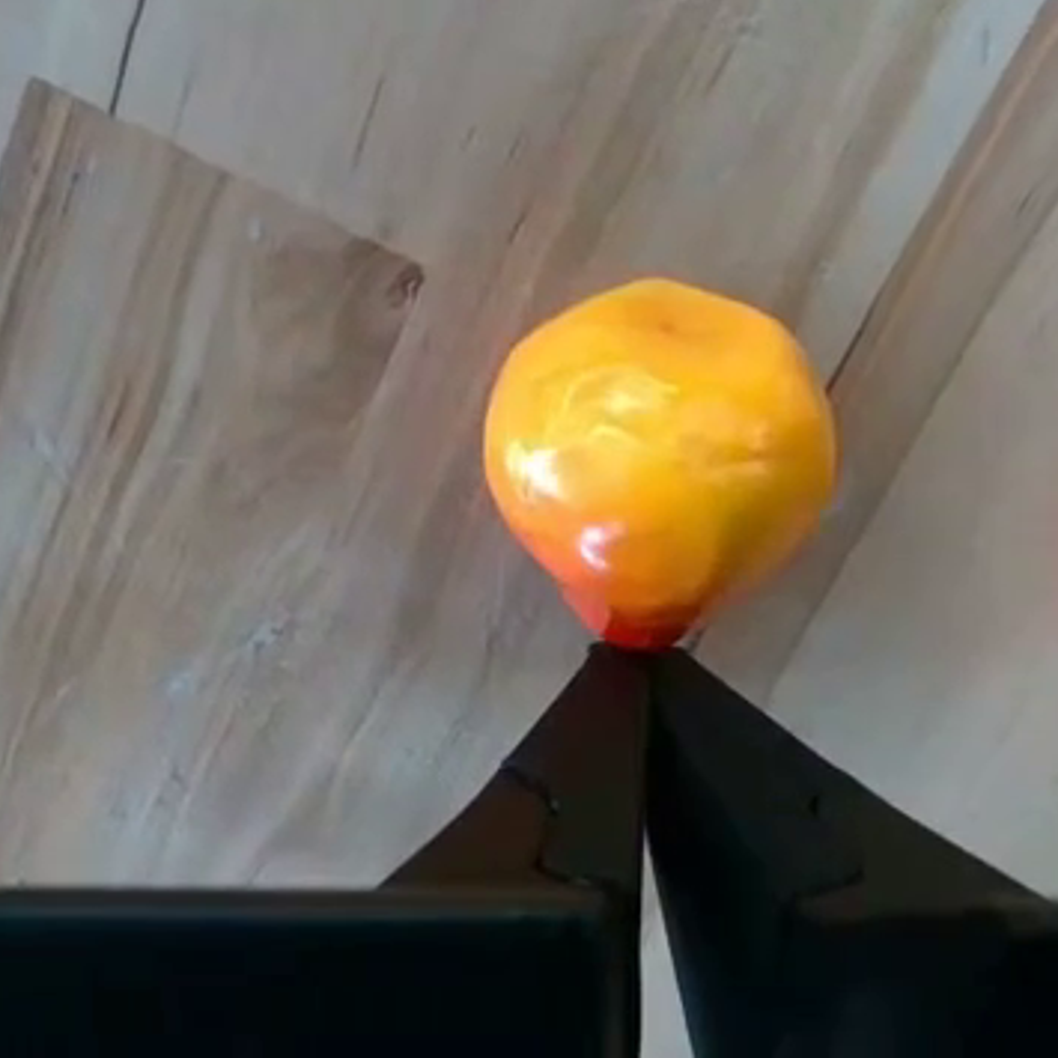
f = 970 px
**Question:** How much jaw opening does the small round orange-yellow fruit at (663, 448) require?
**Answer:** I'd put it at 3.2 centimetres.

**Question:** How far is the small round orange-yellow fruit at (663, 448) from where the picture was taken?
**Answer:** 8.6 centimetres.

